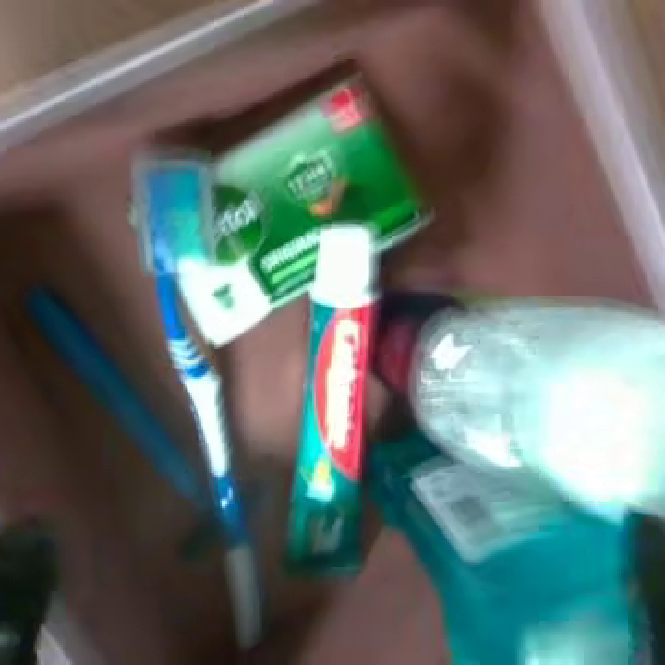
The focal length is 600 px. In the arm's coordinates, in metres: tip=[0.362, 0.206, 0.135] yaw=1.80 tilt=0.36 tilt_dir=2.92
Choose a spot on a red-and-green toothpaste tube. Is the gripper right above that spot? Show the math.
Red-and-green toothpaste tube: at (333, 407)
Spot straight below the gripper: (269, 380)
Gap right in the image ≈ 0.020 m
Gap up in the image ≈ -0.004 m
Image right, in the arm's axes = (cos(yaw), sin(yaw)) = (cos(1.80), sin(1.80)) = (-0.227, 0.974)
Image up, in the arm's axes = (-sin(yaw), cos(yaw)) = (-0.974, -0.227)
Move = gap right · image right + gap up · image up = 0.020 · (-0.227, 0.974) + (-0.004) · (-0.974, -0.227) = (-0.001, 0.020) m
New position = tip + move = (0.362, 0.206) + (-0.001, 0.020) = (0.361, 0.226) m
Distance to move = √((-0.001)² + 0.020²) = 0.02002 m
Lined up (within 0.02 m)? 0.02002 ≥ 0.02, so no
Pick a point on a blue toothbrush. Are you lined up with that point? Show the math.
Blue toothbrush: at (194, 370)
Spot straight below the gripper: (269, 380)
Gap right in the image ≈ -0.028 m
Gap up in the image ≈ 0.010 m
Image right, in the arm's axes = (cos(yaw), sin(yaw)) = (cos(1.80), sin(1.80)) = (-0.227, 0.974)
Image up, in the arm's axes = (-sin(yaw), cos(yaw)) = (-0.974, -0.227)
Move = gap right · image right + gap up · image up = -0.028 · (-0.227, 0.974) + 0.010 · (-0.974, -0.227) = (-0.003, -0.030) m
New position = tip + move = (0.362, 0.206) + (-0.003, -0.030) = (0.359, 0.176) m
Distance to move = √((-0.003)² + (-0.030)²) = 0.030 m
Lined up (within 0.02 m)? 0.030 ≥ 0.02, so no
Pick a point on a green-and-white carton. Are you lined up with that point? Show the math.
Green-and-white carton: at (294, 211)
Spot straight below the gripper: (269, 380)
Gap right in the image ≈ 0.007 m
Gap up in the image ≈ 0.064 m
Image right, in the arm's axes = (cos(yaw), sin(yaw)) = (cos(1.80), sin(1.80)) = (-0.227, 0.974)
Image up, in the arm's axes = (-sin(yaw), cos(yaw)) = (-0.974, -0.227)
Move = gap right · image right + gap up · image up = 0.007 · (-0.227, 0.974) + 0.064 · (-0.974, -0.227) = (-0.064, -0.008) m
New position = tip + move = (0.362, 0.206) + (-0.064, -0.008) = (0.298, 0.198) m
Distance to move = √((-0.064)² + (-0.008)²) = 0.064 m
Lined up (within 0.02 m)? 0.064 ≥ 0.02, so no
